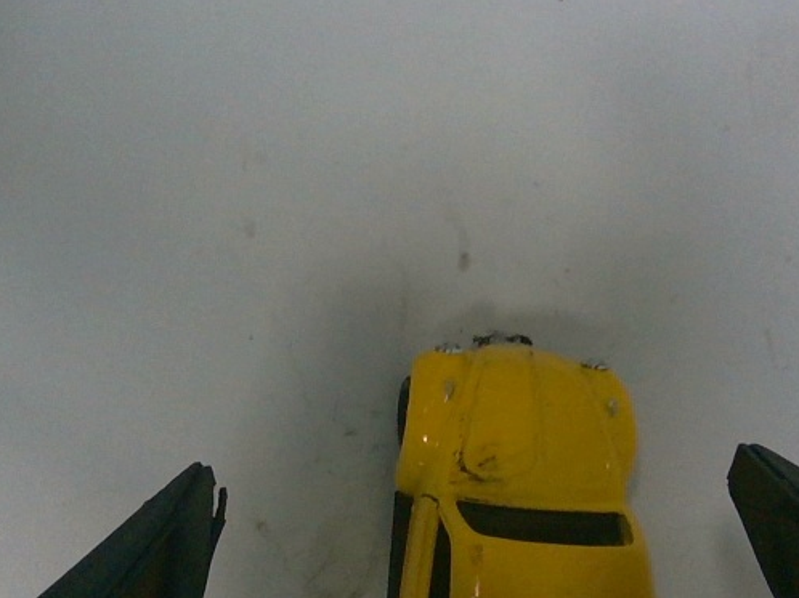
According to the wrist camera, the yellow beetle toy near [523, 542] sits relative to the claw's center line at 3 mm down.
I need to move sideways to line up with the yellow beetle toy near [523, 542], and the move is 11 mm right.
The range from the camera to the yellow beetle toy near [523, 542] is 91 mm.
